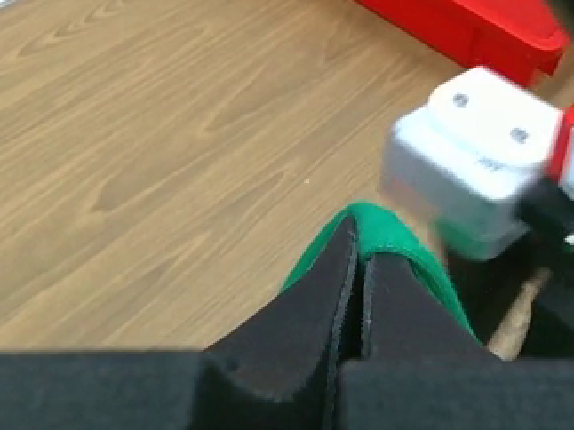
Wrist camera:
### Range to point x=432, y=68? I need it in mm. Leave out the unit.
627

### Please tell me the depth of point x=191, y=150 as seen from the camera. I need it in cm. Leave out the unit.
56.2

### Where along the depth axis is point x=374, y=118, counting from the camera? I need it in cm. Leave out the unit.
58.8

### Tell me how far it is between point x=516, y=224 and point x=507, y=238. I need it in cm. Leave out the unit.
0.6

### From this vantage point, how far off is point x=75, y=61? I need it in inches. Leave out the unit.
24.1

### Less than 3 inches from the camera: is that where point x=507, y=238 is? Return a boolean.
False

